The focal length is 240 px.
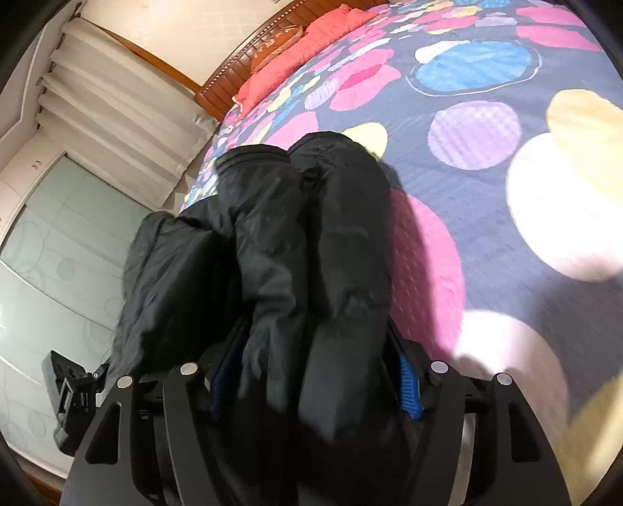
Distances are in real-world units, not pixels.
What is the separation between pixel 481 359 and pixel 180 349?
0.460 ft

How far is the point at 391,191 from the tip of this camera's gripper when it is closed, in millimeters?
104

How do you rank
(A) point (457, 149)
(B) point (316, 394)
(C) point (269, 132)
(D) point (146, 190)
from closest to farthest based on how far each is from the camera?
(B) point (316, 394), (A) point (457, 149), (C) point (269, 132), (D) point (146, 190)

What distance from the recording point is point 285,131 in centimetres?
37.2

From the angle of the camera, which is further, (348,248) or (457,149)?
(457,149)

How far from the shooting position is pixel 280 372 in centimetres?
8.3

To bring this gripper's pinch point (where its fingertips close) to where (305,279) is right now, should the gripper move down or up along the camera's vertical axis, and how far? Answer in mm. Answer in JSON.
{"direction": "up", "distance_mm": 29}

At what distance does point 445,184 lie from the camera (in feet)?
0.412

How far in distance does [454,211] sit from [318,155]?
0.314 feet

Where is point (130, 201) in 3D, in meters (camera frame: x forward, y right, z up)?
(1.899, -1.941, 0.636)

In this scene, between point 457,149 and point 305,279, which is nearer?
point 305,279

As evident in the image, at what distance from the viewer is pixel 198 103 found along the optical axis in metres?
1.315

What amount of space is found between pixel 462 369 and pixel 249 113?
130.5 centimetres

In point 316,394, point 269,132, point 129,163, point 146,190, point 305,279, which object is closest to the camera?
point 316,394

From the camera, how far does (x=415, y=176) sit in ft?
0.477

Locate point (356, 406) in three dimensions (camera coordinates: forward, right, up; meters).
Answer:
(0.074, 0.015, -0.052)

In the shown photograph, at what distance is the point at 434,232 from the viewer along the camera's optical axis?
0.122 m

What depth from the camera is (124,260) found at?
1.715 m

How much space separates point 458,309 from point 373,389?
0.055 metres

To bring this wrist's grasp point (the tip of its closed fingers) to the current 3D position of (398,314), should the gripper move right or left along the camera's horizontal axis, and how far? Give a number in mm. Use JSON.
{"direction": "right", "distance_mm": 44}

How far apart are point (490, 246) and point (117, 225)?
2.627 metres

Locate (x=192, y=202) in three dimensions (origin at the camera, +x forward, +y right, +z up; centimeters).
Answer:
(76.1, -43.8, 21.2)

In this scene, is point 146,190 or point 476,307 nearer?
point 476,307

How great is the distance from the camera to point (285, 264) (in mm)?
98

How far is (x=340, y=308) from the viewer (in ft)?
0.299

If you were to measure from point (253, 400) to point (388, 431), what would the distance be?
0.056 m

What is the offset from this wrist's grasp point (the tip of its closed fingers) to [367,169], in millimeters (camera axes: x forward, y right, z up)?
(6, 31, 92)
